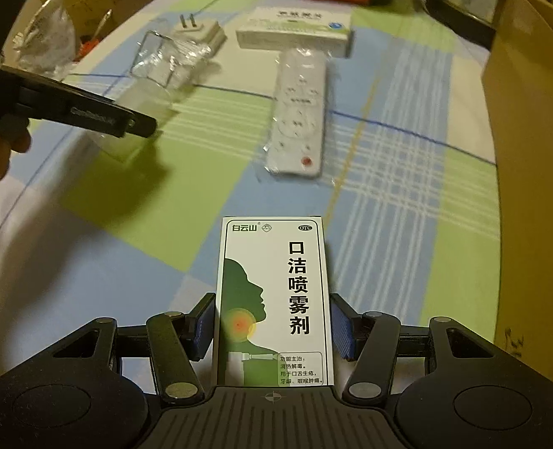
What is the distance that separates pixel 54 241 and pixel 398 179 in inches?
10.93

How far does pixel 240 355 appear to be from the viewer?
118 mm

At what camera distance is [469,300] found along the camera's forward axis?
171mm

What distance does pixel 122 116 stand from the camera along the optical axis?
178 millimetres

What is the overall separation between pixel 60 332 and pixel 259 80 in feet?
0.916

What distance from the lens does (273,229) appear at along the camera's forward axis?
0.149 metres

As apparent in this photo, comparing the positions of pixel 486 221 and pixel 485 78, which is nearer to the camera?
pixel 486 221

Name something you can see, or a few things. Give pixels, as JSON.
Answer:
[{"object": "open cardboard box", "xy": [545, 144]}]

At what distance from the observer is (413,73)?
280 millimetres

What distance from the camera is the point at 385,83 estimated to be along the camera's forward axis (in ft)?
0.893

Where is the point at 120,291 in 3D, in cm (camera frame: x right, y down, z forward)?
(-10.5, 4.5, 19.0)

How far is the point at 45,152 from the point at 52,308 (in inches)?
7.31

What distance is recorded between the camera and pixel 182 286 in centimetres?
19.0

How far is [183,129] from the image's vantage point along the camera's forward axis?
25.9 cm

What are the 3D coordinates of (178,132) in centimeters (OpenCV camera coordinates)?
(-8.5, -8.1, 25.8)

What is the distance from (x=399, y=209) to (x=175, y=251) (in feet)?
0.510

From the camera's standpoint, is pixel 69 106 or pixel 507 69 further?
pixel 507 69

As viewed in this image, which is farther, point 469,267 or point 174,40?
point 174,40
